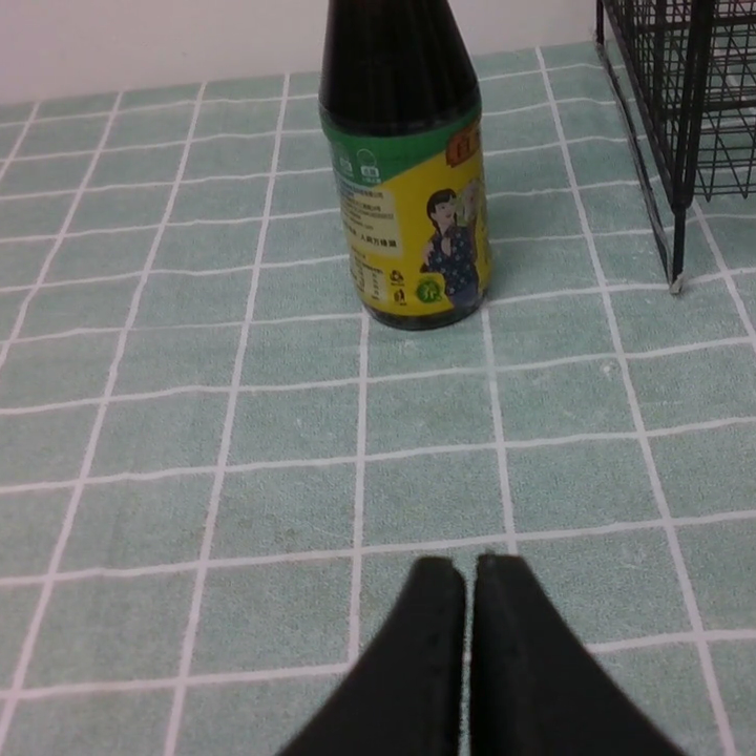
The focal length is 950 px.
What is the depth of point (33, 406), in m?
0.356
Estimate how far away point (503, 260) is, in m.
0.402
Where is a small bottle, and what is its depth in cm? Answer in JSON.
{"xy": [398, 75], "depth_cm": 30.7}
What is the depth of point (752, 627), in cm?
26.5
